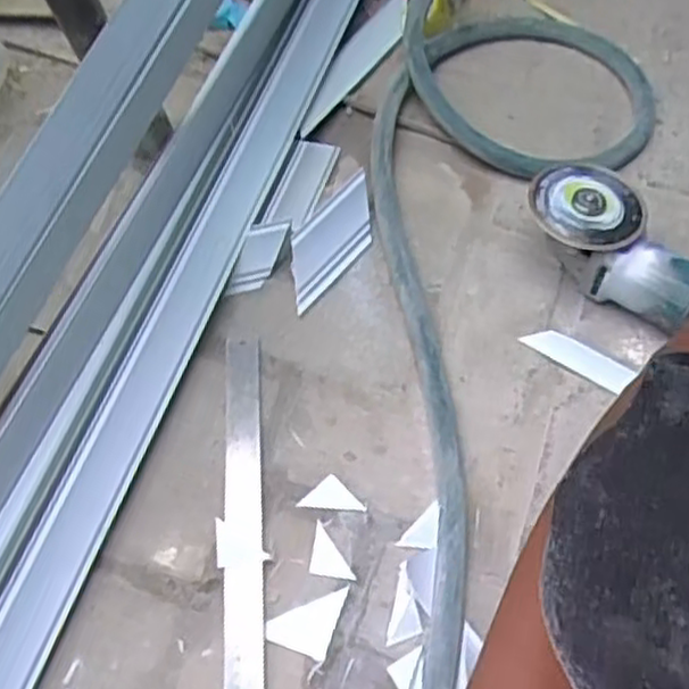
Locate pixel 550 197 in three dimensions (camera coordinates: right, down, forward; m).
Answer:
(0.182, -0.130, 0.728)

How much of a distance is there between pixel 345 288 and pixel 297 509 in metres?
0.23

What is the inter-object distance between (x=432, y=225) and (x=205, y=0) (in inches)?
13.69

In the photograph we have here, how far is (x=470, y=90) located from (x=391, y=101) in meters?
0.09

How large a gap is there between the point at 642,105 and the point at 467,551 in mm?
529

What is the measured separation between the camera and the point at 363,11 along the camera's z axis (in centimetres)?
100.9

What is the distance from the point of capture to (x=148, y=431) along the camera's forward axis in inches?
27.91

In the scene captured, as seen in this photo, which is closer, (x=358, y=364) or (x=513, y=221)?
(x=358, y=364)

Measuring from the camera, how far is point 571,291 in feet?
2.51

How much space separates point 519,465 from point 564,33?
53.0cm

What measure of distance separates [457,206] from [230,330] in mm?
261

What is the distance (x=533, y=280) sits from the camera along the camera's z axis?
78.7cm

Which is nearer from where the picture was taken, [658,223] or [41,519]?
[41,519]

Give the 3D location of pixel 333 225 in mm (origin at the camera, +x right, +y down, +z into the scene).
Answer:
(-10, -114, 796)

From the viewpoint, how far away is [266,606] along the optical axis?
626 mm

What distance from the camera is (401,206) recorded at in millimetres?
819

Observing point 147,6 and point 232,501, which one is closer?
point 232,501

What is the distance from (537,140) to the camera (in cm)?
88.0

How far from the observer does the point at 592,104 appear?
2.961 feet

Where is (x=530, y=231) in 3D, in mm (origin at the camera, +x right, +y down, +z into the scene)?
(182, -111, 807)

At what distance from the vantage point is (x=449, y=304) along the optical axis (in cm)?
77.1

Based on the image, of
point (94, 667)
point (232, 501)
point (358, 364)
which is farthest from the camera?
point (358, 364)

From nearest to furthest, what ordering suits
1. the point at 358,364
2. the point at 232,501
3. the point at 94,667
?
the point at 94,667, the point at 232,501, the point at 358,364
